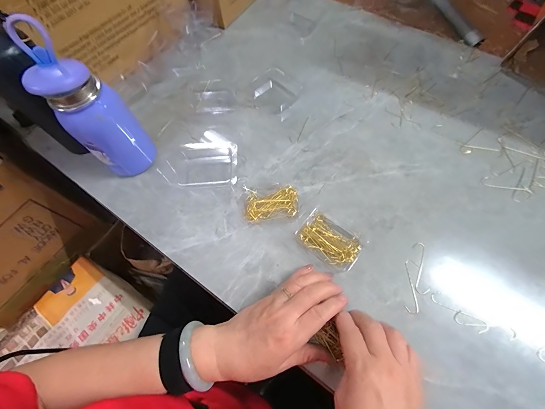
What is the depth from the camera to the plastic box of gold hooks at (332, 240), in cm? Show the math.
Edge pixels: (303, 223), (356, 260)
Real span across the view ≈ 8.2 cm
Span in pixels = √((356 − 303)² + (260 − 223)²) = 65 px
Focal length ≈ 270 px
Depth = focal length × real span ÷ span in pixels = 270 × 8.2 ÷ 65 = 34.1 cm
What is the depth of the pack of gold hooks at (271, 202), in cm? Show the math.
Edge pixels: (245, 206), (298, 201)
Real span across the view ≈ 7.3 cm
Span in pixels = √((298 − 245)² + (206 − 201)²) = 53 px
Depth = focal length × real span ÷ span in pixels = 270 × 7.3 ÷ 53 = 37.2 cm
